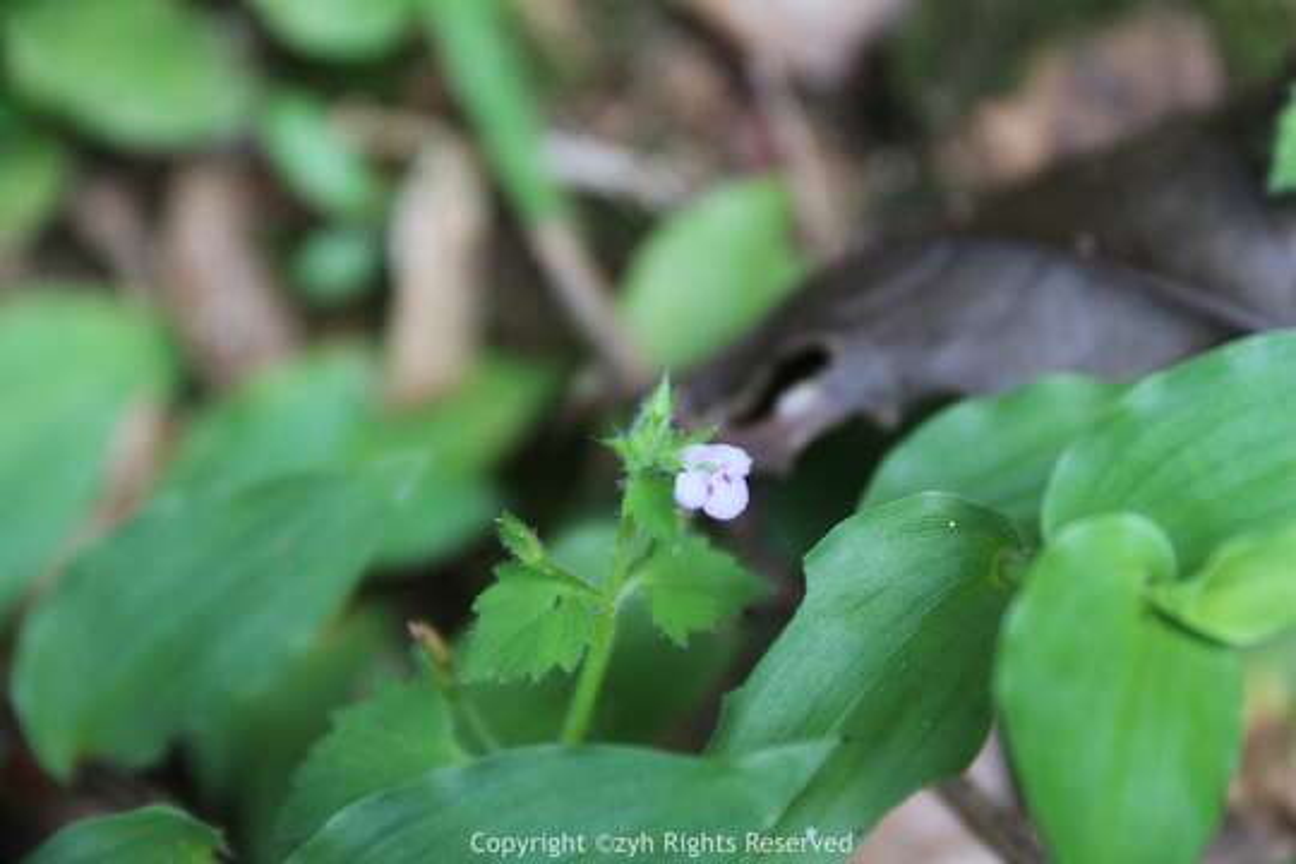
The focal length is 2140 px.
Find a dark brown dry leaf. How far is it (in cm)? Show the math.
Pixel: (942, 339)
Edges: (687, 387), (1239, 315)
Size in pixels = sqrt((1239 - 687)**2 + (387 - 315)**2) = 557 px
Real size ~ 7.8 cm
Distance = focal length * real size / size in pixels = 2140 * 7.8 / 557 = 30.0 cm
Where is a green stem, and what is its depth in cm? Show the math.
Pixel: (601, 642)
Edges: (572, 742), (632, 522)
Size in pixels = sqrt((632 - 572)**2 + (742 - 522)**2) = 228 px
Real size ~ 2.7 cm
Distance = focal length * real size / size in pixels = 2140 * 2.7 / 228 = 25.3 cm
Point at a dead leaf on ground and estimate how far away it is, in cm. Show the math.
Pixel: (435, 270)
Edges: (423, 402), (450, 133)
Size in pixels = sqrt((450 - 423)**2 + (402 - 133)**2) = 270 px
Real size ~ 4.9 cm
Distance = focal length * real size / size in pixels = 2140 * 4.9 / 270 = 38.8 cm
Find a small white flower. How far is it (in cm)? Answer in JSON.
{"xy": [714, 481], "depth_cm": 23.0}
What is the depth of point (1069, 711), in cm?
22.0
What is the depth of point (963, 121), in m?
0.368
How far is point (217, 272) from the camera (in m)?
0.405
